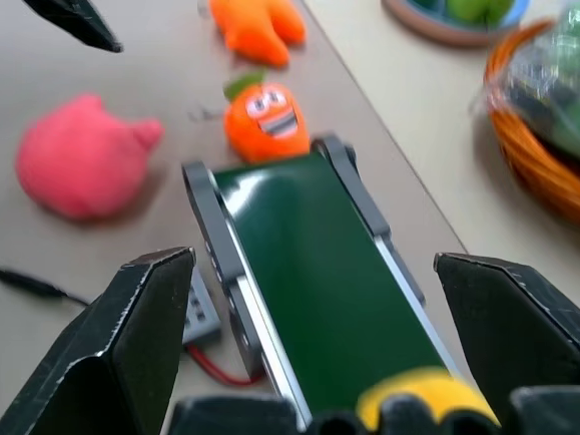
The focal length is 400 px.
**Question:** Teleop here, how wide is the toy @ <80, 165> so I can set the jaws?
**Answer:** roughly 8.9 cm

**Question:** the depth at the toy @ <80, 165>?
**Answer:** roughly 27.1 cm

